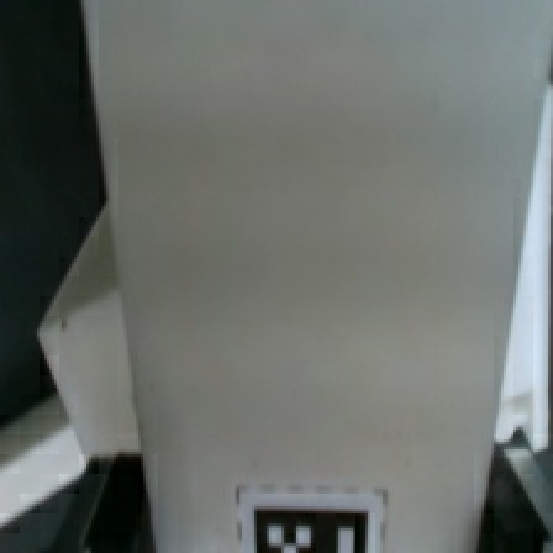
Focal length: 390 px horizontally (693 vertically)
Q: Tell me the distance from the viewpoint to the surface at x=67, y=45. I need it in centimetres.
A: 20.3 cm
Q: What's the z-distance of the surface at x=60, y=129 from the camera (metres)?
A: 0.213 m
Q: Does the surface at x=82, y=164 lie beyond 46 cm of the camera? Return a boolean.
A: false
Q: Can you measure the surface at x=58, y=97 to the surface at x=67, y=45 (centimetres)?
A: 1.7 cm
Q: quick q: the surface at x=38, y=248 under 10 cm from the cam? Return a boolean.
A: false
